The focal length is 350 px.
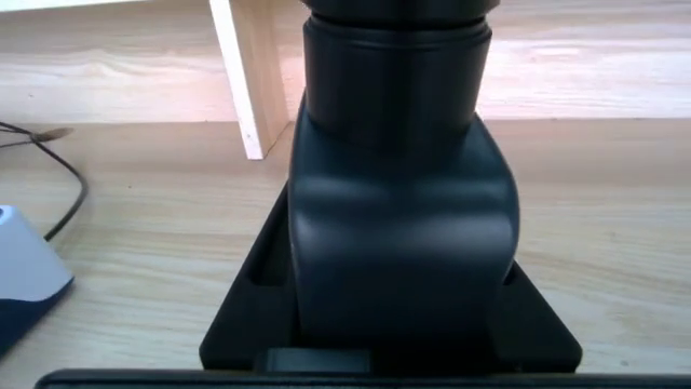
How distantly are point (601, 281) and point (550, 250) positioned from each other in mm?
34

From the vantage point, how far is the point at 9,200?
347 millimetres

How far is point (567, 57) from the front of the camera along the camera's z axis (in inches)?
14.23

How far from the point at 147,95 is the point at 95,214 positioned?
0.22m

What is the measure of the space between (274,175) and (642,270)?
288 mm

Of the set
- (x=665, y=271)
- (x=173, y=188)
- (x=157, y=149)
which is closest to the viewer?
(x=665, y=271)

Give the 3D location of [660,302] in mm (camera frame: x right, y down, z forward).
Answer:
(178, 60, 195)

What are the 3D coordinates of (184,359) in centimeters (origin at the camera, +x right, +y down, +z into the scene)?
(-8.7, 8.9, 18.8)

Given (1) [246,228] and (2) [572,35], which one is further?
(2) [572,35]

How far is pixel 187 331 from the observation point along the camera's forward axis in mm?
203

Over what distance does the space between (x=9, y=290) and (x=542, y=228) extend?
13.35 inches

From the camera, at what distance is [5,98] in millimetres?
500

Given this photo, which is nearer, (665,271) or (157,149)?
(665,271)

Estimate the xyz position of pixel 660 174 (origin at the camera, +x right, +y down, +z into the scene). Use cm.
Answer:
(26.7, -1.7, 29.2)

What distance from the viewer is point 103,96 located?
47.8cm

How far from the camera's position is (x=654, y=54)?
34.9cm

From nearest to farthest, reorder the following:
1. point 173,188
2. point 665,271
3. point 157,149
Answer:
point 665,271
point 173,188
point 157,149

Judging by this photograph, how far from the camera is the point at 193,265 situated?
0.25 meters

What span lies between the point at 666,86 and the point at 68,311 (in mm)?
564

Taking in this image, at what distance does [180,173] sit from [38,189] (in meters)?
0.15

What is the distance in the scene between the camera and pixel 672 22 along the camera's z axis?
0.33m

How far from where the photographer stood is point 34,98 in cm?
49.6

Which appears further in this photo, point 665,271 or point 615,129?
point 615,129
